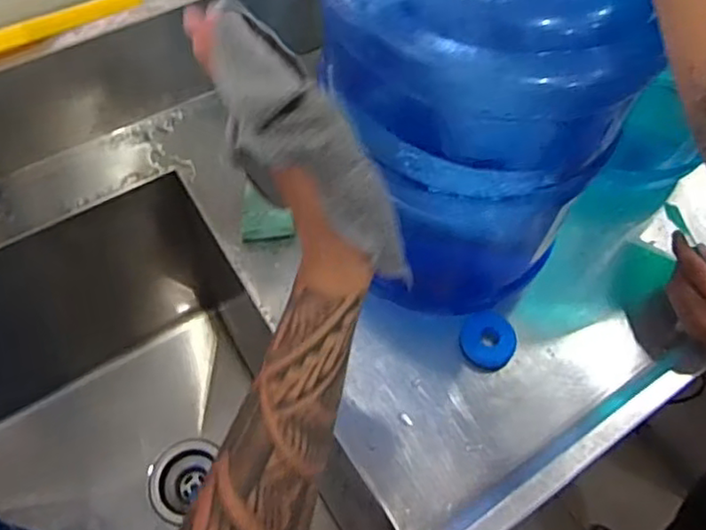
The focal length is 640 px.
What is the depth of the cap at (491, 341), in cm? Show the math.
Opposite edges: (488, 310), (488, 372)
True span ~ 6.4 cm
Apparent span = 372 - 310 = 62 px
Distance = focal length * true span / apparent span = 640 * 6.4 / 62 = 66.1 cm
